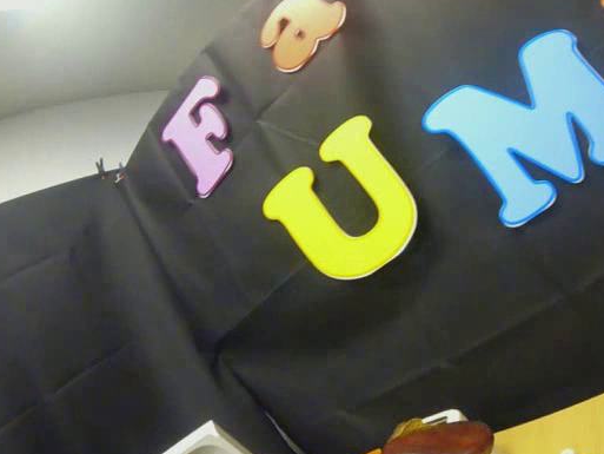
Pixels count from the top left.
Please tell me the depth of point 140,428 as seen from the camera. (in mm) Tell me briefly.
Maybe 992mm.

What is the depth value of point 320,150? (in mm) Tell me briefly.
Roughly 767mm.

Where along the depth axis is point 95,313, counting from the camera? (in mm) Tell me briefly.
Roughly 1123mm.

